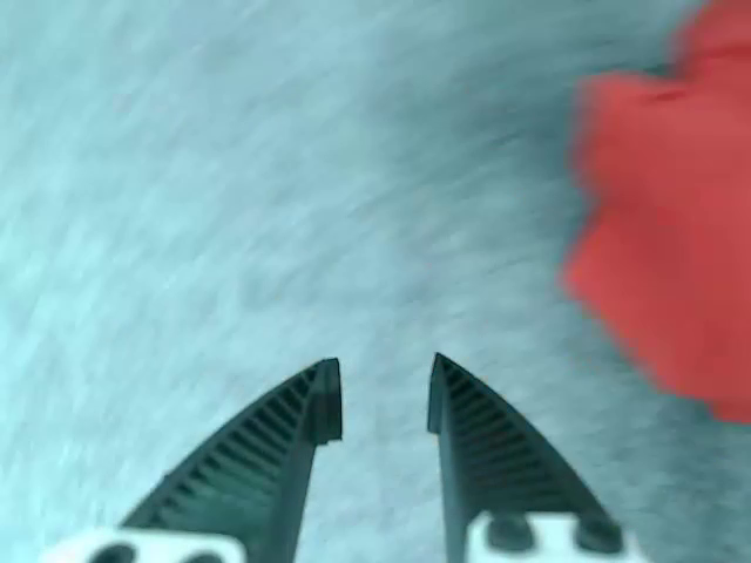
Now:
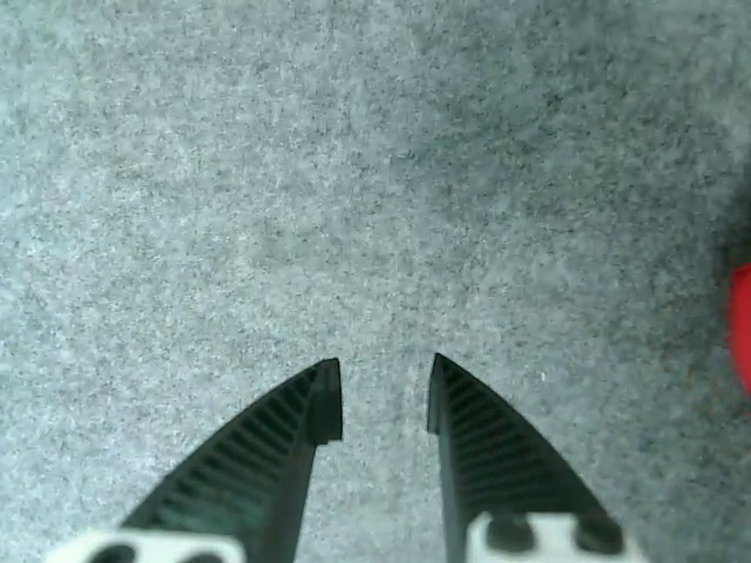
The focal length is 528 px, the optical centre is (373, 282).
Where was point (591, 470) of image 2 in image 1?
hidden
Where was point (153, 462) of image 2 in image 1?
hidden
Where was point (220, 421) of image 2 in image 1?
hidden
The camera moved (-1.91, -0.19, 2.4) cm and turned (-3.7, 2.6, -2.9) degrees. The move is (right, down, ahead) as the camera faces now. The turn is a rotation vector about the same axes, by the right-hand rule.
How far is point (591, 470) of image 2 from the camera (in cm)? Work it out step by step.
Same point in image 1: hidden, so can't triangulate
Depth ≈ 22.2 cm
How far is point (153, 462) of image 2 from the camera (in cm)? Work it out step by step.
Same point in image 1: hidden, so can't triangulate
Depth ≈ 23.1 cm
